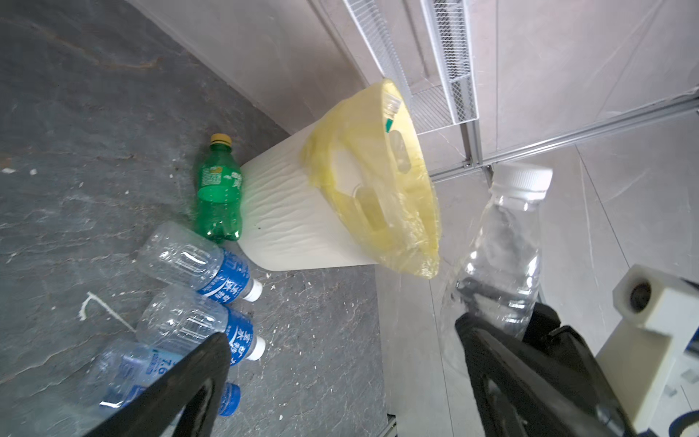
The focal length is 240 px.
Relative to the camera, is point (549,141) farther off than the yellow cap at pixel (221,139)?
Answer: yes
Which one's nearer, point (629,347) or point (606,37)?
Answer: point (629,347)
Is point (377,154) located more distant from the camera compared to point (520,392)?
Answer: yes
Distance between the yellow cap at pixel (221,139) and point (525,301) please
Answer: 42.5 cm
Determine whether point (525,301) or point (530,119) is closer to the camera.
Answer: point (525,301)
